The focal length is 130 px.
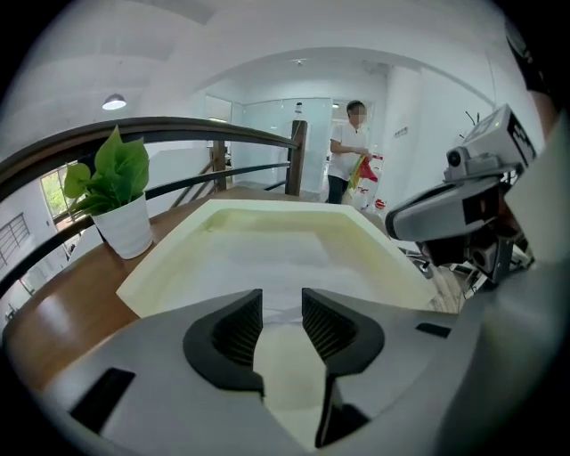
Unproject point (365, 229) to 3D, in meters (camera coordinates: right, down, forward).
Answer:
(0.125, 0.005, 0.188)

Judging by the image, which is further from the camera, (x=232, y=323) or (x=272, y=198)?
(x=272, y=198)

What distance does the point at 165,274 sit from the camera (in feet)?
0.41

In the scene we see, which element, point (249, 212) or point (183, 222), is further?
point (249, 212)

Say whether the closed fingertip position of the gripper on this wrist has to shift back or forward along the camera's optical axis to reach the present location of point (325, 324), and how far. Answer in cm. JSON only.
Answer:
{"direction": "back", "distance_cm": 3.2}

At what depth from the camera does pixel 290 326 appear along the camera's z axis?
12.0 centimetres

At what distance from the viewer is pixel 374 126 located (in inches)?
85.51

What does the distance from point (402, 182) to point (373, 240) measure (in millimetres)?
1840

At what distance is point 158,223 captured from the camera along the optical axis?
0.27 meters

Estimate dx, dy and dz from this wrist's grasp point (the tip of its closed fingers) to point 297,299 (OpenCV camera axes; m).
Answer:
(0.008, 0.033, 0.036)

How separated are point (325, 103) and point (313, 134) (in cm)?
79.6

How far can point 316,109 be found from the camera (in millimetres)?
2488

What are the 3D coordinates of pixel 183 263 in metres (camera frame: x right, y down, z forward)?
(-0.142, 0.052, 0.159)

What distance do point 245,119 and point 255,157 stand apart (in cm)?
116.4

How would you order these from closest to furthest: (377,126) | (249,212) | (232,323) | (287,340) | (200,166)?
(232,323), (287,340), (249,212), (200,166), (377,126)

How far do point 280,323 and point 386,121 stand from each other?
3487 mm

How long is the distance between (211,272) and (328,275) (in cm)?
16.4

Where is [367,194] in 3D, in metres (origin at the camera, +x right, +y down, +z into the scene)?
(1.301, -0.498, 1.881)

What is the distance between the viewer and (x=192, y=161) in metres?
1.64

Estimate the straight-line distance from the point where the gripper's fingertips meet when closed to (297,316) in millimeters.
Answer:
49

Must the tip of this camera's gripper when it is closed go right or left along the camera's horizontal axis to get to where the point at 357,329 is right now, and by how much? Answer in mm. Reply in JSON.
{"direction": "right", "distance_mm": 28}

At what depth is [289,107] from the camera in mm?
2630

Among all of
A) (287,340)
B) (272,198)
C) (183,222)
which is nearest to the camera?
(287,340)

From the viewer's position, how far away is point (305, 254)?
0.22 metres

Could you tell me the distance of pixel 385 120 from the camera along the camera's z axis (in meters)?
1.94

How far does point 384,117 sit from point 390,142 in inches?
39.34

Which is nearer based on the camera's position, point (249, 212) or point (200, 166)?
point (249, 212)
